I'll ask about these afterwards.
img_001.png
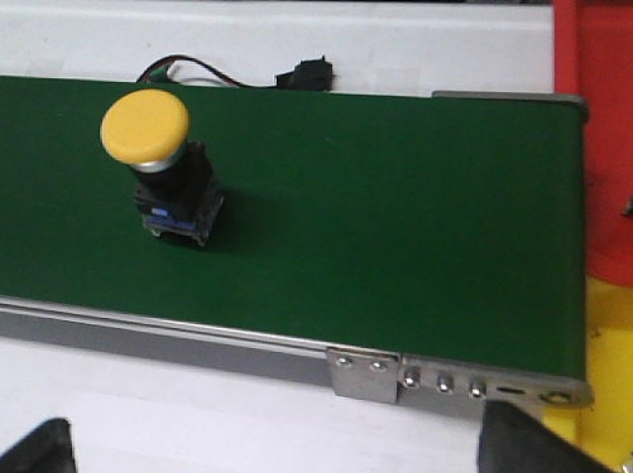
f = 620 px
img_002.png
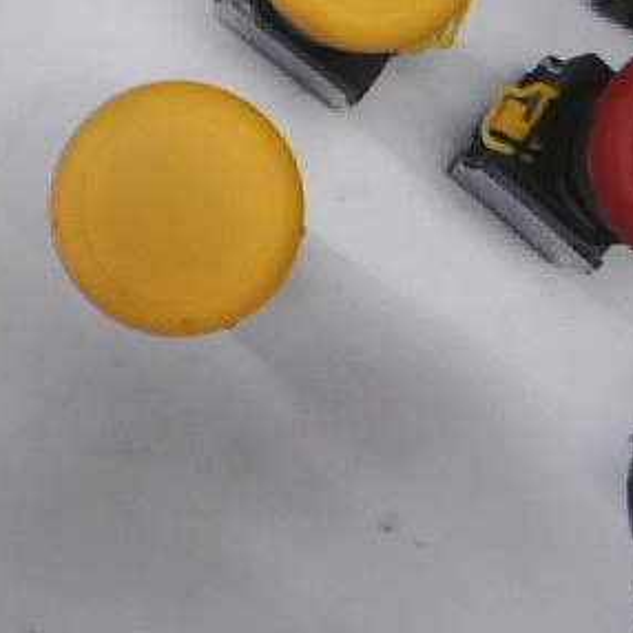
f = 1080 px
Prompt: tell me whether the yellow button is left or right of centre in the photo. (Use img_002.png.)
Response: left

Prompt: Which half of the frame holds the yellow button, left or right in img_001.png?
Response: left

